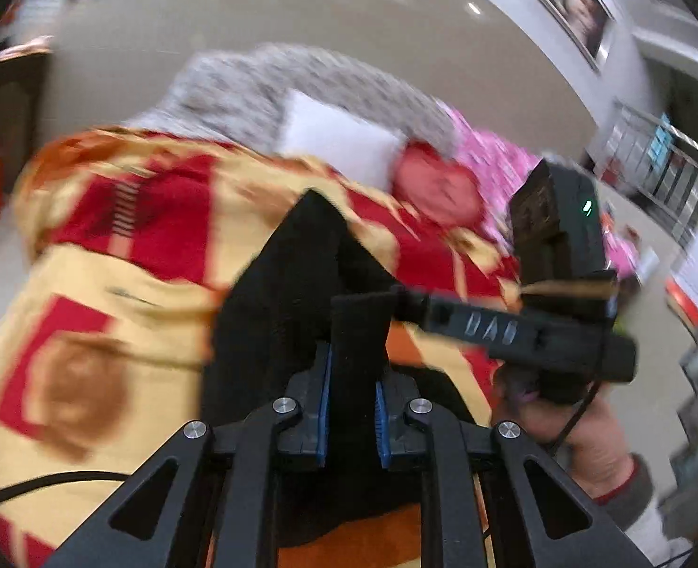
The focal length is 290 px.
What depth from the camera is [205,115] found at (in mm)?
751

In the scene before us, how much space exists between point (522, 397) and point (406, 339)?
26.0 cm

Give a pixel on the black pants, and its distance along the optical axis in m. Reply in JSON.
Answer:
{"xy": [297, 275], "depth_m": 0.138}

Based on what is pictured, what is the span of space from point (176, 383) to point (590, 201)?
0.306 m

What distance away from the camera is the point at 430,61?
3.554 ft

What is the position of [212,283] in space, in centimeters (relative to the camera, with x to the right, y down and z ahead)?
(-15.4, -0.1, 30.5)

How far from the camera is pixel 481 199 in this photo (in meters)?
1.080

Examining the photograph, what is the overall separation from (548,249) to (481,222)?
41.07 inches

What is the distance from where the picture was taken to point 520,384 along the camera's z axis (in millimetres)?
113

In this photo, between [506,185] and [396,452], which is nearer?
[396,452]

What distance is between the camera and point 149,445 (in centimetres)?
15.3

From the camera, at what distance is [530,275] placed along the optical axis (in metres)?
0.117

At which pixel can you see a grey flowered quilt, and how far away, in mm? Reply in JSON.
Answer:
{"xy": [278, 82], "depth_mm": 781}

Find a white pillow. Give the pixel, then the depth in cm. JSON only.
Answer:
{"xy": [335, 139], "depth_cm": 80.8}

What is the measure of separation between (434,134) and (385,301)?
3.832 feet

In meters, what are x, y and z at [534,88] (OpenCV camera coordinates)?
(1.147, -1.209, 1.220)

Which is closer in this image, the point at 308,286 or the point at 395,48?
the point at 308,286

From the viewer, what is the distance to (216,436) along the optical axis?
0.069 metres

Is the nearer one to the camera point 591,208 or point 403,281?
point 591,208

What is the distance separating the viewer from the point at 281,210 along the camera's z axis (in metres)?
0.365
